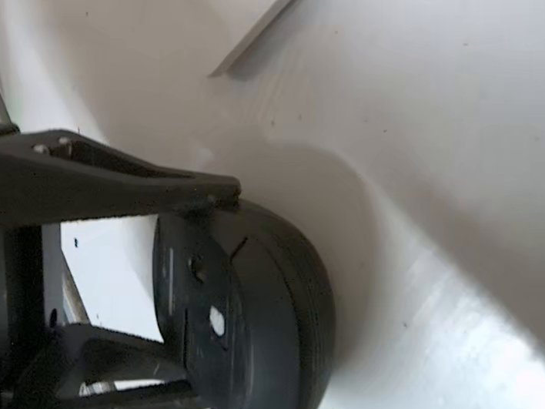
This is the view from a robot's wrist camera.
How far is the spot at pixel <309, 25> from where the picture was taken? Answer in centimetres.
15.3 cm
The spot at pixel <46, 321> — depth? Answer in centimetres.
18.7 cm
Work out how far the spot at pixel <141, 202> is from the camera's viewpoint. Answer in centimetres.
15.3 cm
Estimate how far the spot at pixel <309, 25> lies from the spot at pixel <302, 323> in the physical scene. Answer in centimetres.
7.9 cm
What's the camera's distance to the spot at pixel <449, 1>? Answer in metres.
0.122 m
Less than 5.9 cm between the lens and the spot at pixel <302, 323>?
no
